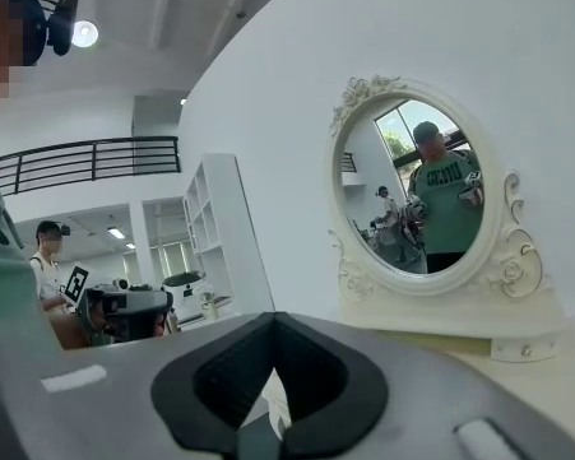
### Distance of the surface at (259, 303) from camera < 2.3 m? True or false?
true

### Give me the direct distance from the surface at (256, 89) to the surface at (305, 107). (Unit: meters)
0.445

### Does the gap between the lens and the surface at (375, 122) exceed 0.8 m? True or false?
false

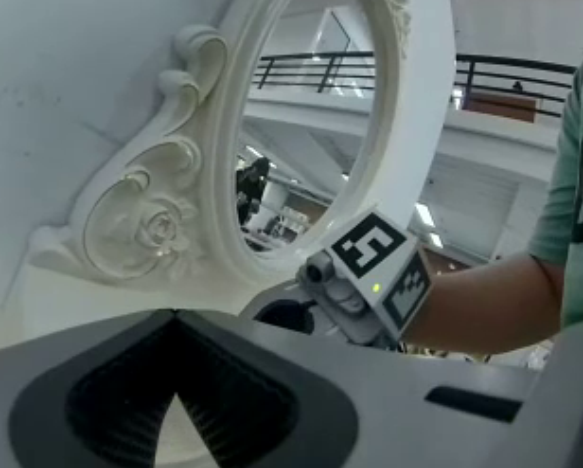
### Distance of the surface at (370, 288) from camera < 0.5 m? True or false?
true

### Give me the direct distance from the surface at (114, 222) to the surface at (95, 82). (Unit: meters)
0.149

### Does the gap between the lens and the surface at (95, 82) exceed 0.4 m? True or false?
false

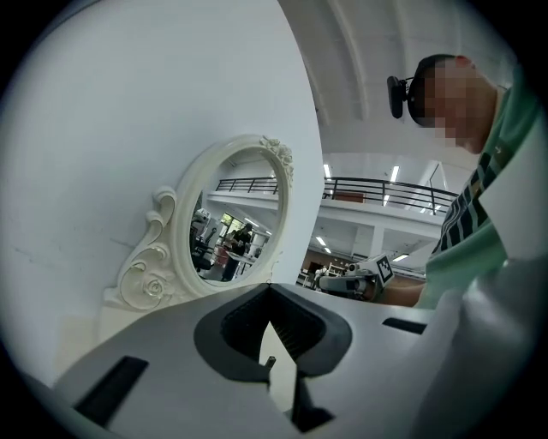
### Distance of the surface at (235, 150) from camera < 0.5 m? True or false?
true

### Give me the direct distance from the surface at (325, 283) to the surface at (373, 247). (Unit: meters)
2.830

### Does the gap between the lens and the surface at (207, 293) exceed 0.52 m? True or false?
false

